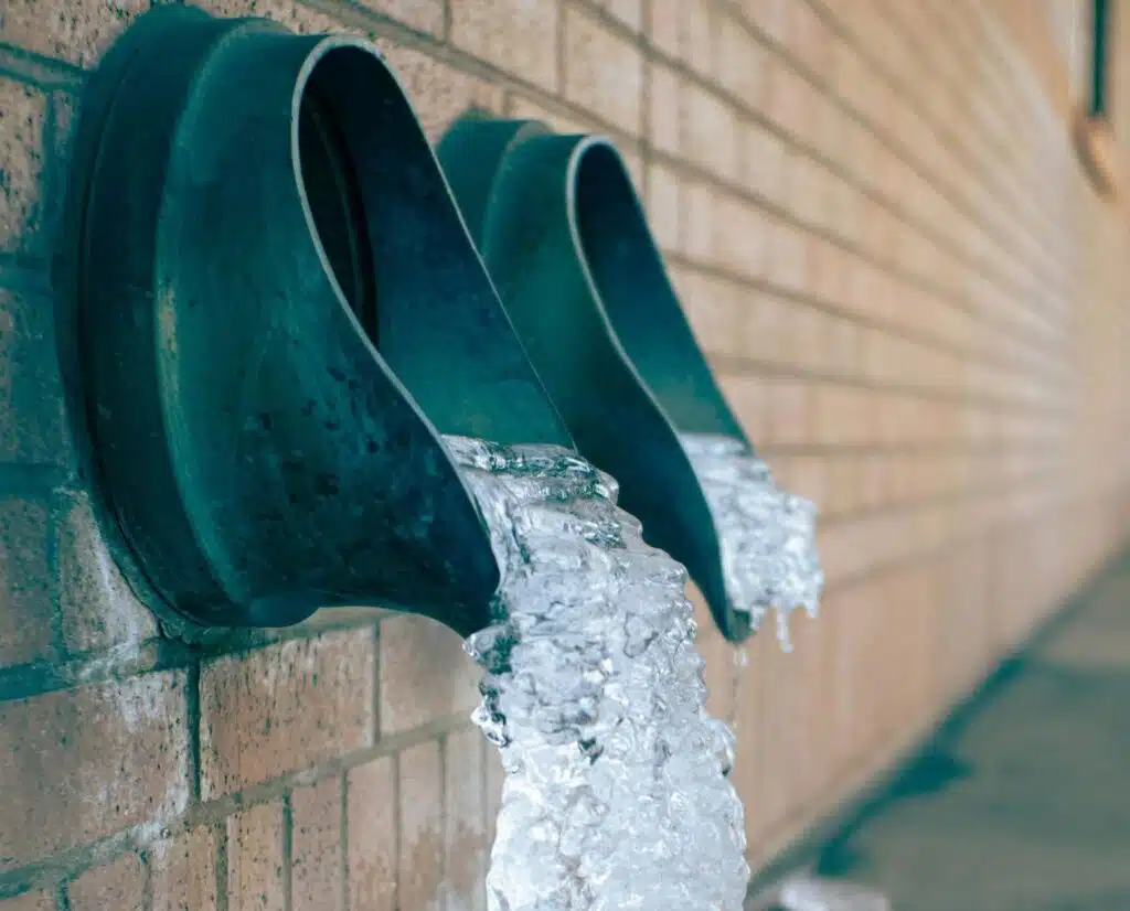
which farther the tan brick located at (x=284, y=708) vs the frozen water located at (x=758, y=533) = The frozen water.
Distance (the frozen water located at (x=758, y=533), the tan brick located at (x=284, y=708)) = 28 cm.
